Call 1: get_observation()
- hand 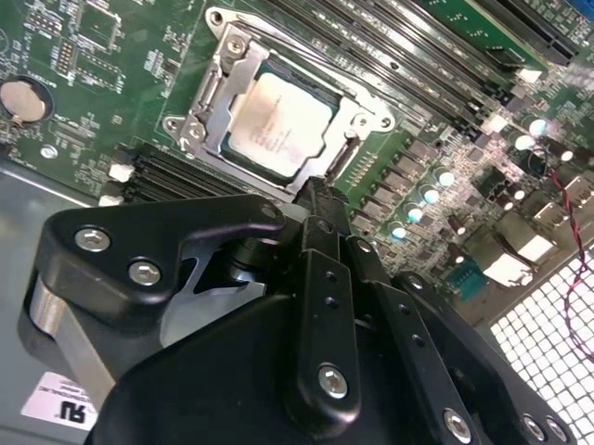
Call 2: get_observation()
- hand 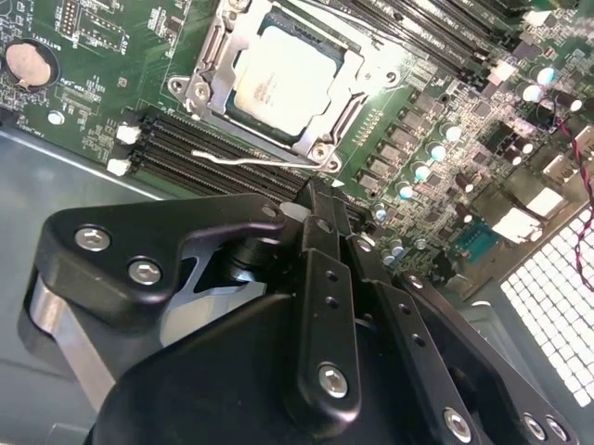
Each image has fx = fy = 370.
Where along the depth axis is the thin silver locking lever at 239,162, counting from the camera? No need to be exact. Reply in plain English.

The camera is separated from the thin silver locking lever at 239,162 by 21 cm.

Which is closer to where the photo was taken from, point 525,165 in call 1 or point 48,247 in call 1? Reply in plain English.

From the camera's viewpoint, the closer of point 525,165 in call 1 and point 48,247 in call 1 is point 48,247 in call 1.

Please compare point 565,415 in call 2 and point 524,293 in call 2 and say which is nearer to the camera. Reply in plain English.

Between point 524,293 in call 2 and point 565,415 in call 2, the nearer to the camera turns out to be point 565,415 in call 2.

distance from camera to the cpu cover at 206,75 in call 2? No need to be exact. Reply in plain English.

The cpu cover at 206,75 in call 2 lies at roughly 18 cm from the camera.

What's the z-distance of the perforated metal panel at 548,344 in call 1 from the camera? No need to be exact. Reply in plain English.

The perforated metal panel at 548,344 in call 1 appears at a camera distance of 18 cm.

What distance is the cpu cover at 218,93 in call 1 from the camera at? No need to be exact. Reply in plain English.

Along the camera's viewing axis, the cpu cover at 218,93 in call 1 is 17 cm out.

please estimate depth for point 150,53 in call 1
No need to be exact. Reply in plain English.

The distance from the camera to point 150,53 in call 1 is 17 cm.

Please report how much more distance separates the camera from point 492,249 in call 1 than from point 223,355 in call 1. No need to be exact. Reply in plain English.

Along the depth axis, point 492,249 in call 1 lies beyond point 223,355 in call 1 by 14 cm.

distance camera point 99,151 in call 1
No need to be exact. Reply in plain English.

From where the picture was taken, point 99,151 in call 1 is about 20 cm away.

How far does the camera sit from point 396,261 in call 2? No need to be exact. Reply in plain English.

Point 396,261 in call 2 has a depth from the camera of 25 cm.

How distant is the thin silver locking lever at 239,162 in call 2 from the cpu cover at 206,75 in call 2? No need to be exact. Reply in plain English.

The vector from the cpu cover at 206,75 in call 2 to the thin silver locking lever at 239,162 in call 2 has a length of 5 cm.

